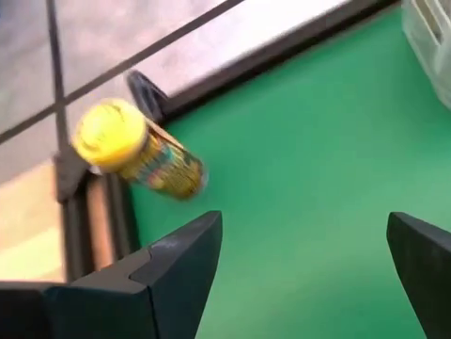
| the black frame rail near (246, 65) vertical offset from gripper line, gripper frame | 5 cm up |
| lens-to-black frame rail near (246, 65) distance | 31 cm |
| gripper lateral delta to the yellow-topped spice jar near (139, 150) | 10 cm left |
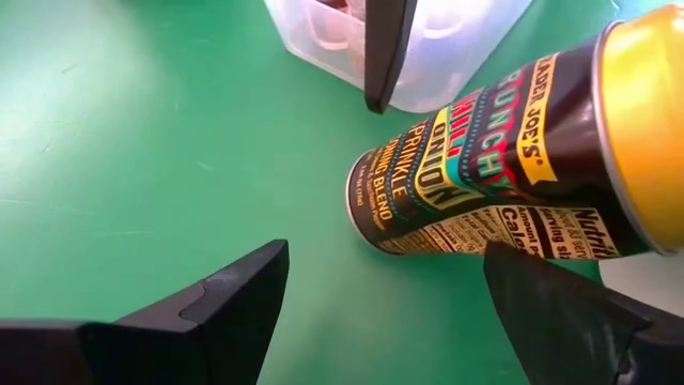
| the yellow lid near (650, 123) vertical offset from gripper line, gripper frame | 5 cm up |
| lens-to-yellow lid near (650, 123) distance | 6 cm |
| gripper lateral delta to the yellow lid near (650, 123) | 4 cm right |
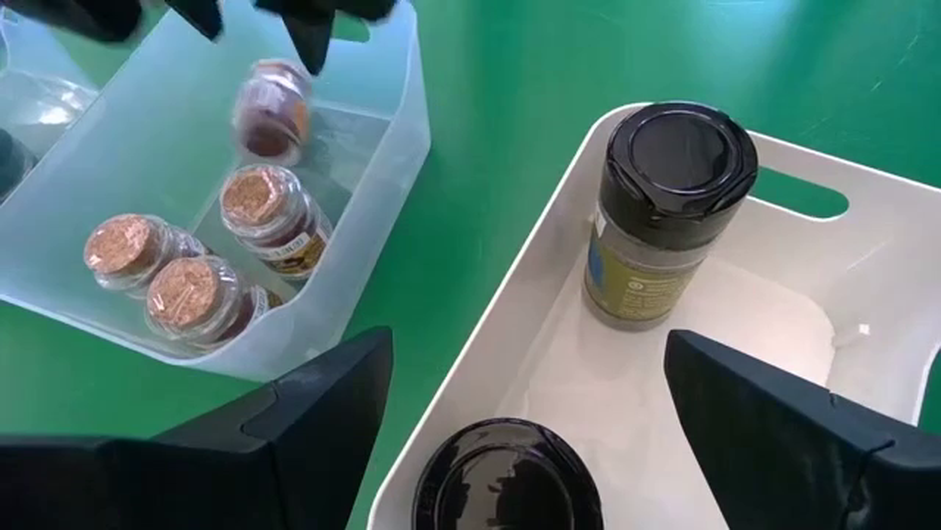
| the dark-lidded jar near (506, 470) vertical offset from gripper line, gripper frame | 3 cm down |
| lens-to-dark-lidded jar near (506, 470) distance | 11 cm |
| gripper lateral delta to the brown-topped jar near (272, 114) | 13 cm left |
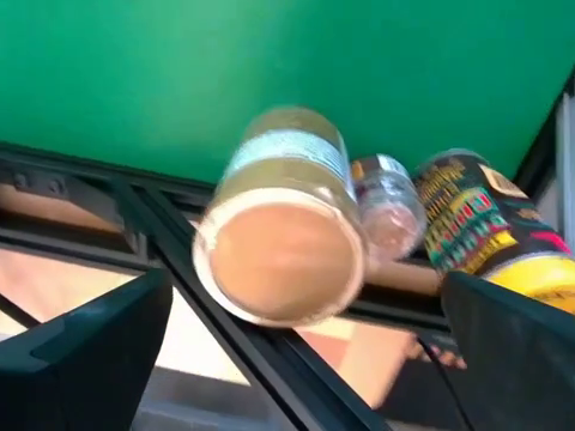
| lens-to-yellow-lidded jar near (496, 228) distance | 15 cm |
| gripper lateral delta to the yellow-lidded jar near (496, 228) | 8 cm right |
